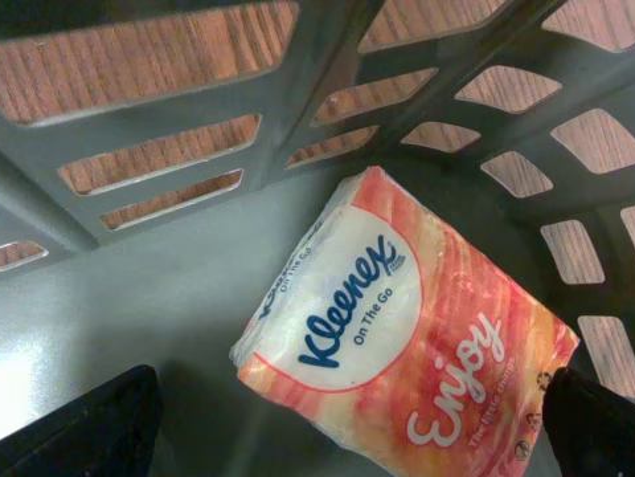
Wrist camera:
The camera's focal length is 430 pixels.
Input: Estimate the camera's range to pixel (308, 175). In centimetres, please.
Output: Approx. 11.1 centimetres.
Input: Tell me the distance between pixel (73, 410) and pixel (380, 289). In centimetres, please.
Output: Approx. 6.0 centimetres.
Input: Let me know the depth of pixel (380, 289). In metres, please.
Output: Approx. 0.089 metres.
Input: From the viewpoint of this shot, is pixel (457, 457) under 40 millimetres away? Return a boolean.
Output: False
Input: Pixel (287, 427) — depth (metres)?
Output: Approx. 0.106 metres.
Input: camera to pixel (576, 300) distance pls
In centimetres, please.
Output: Approx. 11.7 centimetres.
